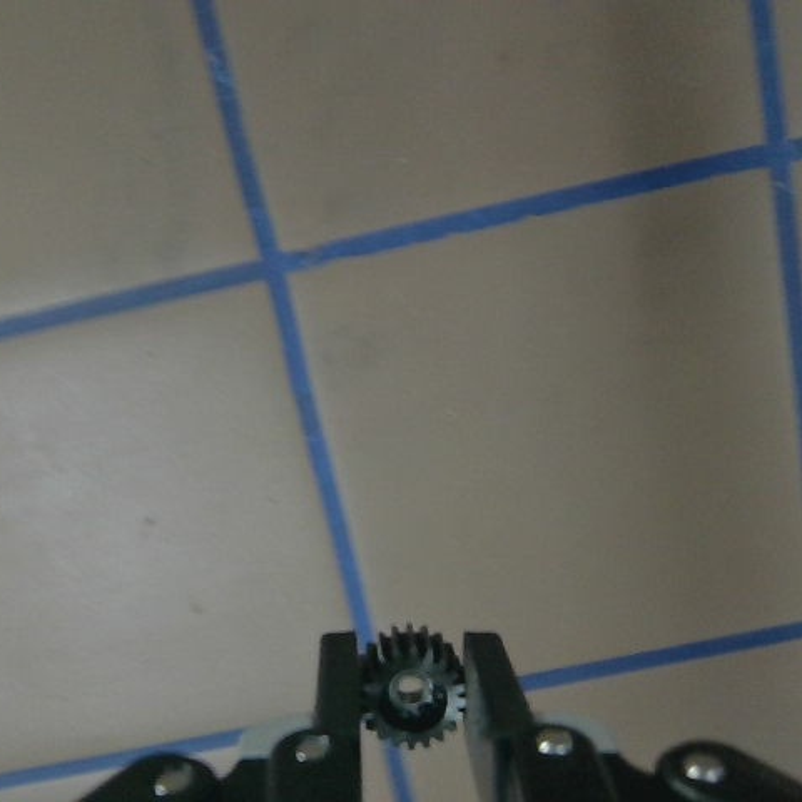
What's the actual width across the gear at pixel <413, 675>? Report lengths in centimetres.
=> 1.8 centimeters
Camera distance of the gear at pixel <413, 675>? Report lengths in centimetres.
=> 14.4 centimeters
